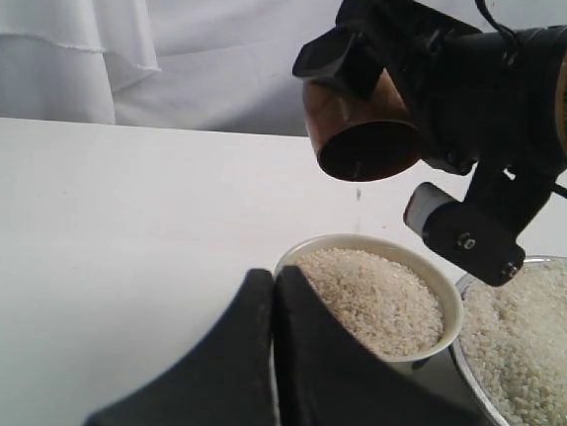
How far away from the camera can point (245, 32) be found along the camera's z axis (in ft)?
2.251

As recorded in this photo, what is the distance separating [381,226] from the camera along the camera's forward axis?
49.5 cm

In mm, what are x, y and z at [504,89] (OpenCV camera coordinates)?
(85, -48, 189)

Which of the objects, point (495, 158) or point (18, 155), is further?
point (18, 155)

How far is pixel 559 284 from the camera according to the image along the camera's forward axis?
0.363 m

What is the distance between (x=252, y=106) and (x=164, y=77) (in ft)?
0.452

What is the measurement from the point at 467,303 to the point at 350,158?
0.488 feet

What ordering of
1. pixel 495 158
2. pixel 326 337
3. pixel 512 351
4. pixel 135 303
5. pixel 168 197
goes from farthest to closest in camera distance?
pixel 168 197 > pixel 135 303 > pixel 512 351 > pixel 495 158 > pixel 326 337

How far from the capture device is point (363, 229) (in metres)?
0.490

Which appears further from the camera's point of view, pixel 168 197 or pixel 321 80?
pixel 168 197

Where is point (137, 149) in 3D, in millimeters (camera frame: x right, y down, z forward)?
(-187, -81, 618)

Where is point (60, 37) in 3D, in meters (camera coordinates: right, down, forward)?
(-0.296, -0.234, 0.634)

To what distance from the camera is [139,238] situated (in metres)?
0.464

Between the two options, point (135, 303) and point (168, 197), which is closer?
point (135, 303)

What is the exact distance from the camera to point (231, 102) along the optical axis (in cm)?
73.8

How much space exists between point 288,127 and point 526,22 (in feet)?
1.262

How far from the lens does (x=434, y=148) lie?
0.741ft

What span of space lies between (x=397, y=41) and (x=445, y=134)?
0.155 ft

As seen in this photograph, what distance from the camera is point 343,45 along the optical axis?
22.6cm

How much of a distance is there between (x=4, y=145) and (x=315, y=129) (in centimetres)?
51.5

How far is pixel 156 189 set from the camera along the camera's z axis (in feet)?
1.772

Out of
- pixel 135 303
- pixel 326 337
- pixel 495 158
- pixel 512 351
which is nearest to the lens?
pixel 326 337

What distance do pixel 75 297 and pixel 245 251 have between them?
0.149 metres
